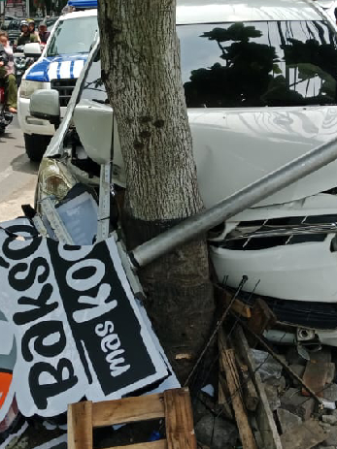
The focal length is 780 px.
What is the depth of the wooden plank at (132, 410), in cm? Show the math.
Endpoints: (91, 416), (164, 406)
Actual span: about 29.6 cm
Span in pixels = sqrt((164 - 91)^2 + (416 - 406)^2) = 74 px
Distance from the camera = focal length * actual span / span in pixels = 780 * 29.6 / 74 = 312.0 cm
